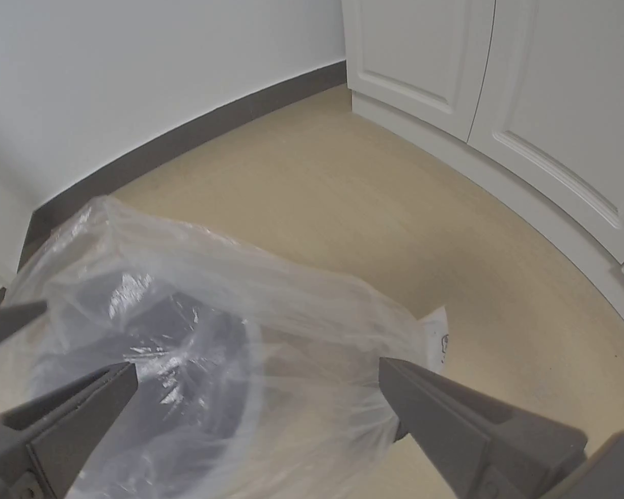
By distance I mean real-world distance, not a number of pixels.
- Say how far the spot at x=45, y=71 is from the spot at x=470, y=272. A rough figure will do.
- 104 centimetres
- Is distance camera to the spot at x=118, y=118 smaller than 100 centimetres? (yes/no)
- yes
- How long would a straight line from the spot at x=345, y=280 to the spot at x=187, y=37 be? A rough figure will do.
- 73 centimetres
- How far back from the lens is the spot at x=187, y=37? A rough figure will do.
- 53 centimetres
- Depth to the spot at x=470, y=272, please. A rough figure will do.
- 46 centimetres
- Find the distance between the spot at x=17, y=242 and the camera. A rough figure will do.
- 42 centimetres
